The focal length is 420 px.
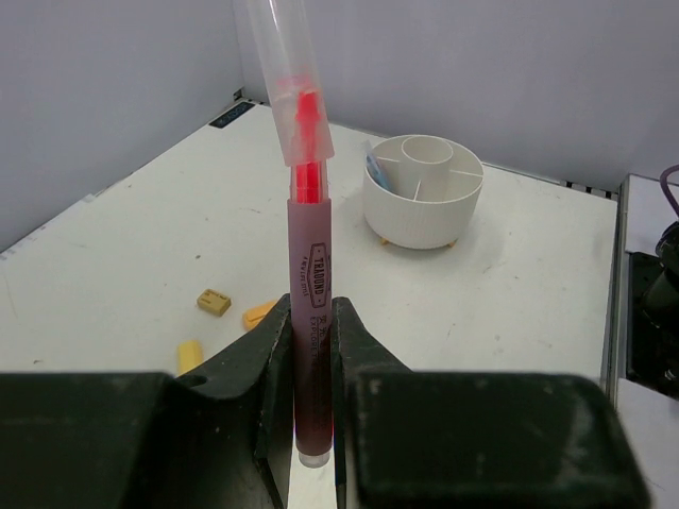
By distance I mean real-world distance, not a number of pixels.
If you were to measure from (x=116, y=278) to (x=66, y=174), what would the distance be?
0.215 meters

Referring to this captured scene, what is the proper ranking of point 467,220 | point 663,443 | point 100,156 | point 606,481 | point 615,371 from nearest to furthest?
point 606,481, point 663,443, point 615,371, point 467,220, point 100,156

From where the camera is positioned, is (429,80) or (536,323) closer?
(536,323)

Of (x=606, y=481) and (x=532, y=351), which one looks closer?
(x=606, y=481)

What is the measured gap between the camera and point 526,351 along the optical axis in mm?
453

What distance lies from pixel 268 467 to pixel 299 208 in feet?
0.185

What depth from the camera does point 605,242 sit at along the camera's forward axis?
0.572m

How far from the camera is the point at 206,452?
49 mm

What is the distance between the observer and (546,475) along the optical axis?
0.097 ft

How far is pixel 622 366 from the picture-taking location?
43.6 centimetres

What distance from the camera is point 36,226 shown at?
58.7 centimetres

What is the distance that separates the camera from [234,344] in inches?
3.83

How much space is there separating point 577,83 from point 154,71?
664 mm

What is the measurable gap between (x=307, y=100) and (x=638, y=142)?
72.6cm

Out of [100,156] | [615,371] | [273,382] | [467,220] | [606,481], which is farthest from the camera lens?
[100,156]

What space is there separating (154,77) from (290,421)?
2.393ft

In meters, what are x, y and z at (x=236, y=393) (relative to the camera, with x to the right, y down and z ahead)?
(-0.015, 0.020, 0.061)

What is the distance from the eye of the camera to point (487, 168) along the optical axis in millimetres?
691

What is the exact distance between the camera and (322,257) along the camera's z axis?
0.348 ft

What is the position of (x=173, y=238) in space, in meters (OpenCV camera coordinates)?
(-0.226, -0.022, 0.563)

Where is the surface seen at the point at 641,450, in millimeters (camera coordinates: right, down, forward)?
(276, 179, 381)

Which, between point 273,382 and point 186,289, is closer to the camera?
point 273,382

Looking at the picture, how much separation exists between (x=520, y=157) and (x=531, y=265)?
0.270 m
